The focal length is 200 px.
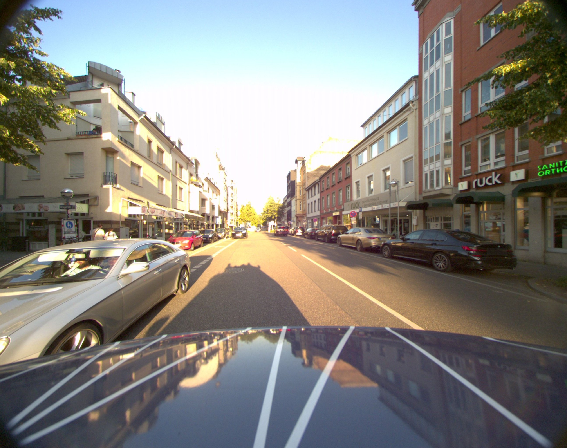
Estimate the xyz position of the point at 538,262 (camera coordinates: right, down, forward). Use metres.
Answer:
(9.67, 1.47, 7.48)

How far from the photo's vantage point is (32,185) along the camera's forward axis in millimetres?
13537

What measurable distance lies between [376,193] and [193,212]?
80.8 ft

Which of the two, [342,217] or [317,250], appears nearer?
[317,250]

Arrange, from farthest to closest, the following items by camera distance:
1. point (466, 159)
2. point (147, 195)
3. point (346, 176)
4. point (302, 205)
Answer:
point (302, 205), point (346, 176), point (147, 195), point (466, 159)

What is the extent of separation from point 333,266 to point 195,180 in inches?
1030

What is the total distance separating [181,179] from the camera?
963 inches

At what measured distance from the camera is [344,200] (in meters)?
24.7

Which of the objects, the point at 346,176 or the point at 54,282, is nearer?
the point at 54,282

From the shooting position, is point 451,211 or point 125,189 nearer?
point 451,211

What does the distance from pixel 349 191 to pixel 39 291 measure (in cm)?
2442

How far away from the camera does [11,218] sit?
45.4ft

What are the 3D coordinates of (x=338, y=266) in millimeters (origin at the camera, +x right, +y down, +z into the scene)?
(2175, 1681, 7791)

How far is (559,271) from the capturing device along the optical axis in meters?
6.86

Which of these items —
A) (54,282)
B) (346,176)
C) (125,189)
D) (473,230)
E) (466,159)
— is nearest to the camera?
(54,282)

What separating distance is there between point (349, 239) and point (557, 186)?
28.2 feet

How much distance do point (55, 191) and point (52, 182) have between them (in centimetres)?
63

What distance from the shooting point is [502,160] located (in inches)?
342

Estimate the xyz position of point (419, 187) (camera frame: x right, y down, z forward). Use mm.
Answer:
(9019, -2425, 13189)

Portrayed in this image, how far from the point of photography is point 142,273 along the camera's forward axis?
330cm

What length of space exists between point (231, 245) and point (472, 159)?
16.8m

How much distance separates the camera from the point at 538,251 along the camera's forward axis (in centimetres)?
747

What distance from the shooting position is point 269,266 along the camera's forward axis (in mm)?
8169
